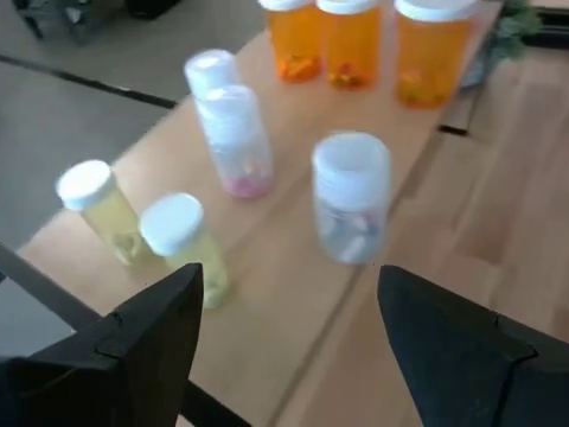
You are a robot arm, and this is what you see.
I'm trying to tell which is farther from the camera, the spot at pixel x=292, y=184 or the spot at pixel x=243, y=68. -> the spot at pixel x=243, y=68
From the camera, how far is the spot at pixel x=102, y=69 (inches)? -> 101 inches
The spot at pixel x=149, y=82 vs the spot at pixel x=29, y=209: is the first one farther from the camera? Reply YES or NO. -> YES
